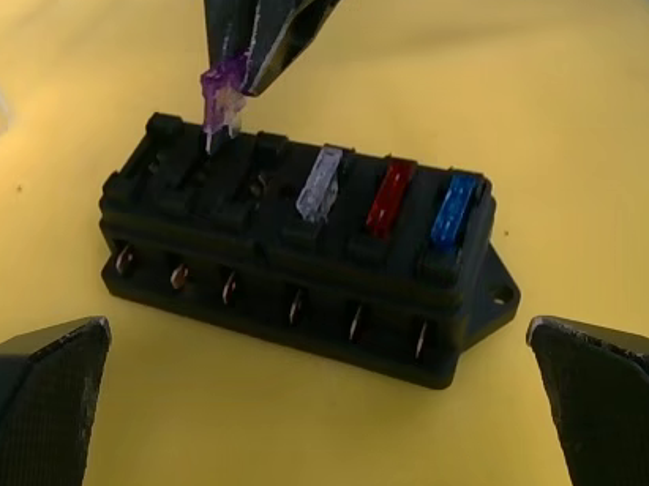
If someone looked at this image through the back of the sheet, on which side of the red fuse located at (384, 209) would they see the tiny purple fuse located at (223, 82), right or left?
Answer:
right
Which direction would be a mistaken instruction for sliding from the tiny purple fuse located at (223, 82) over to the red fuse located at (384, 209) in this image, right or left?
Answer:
left
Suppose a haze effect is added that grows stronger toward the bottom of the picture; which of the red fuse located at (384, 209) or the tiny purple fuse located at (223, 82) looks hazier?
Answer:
the red fuse
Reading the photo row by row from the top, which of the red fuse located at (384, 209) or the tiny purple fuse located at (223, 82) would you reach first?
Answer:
the tiny purple fuse
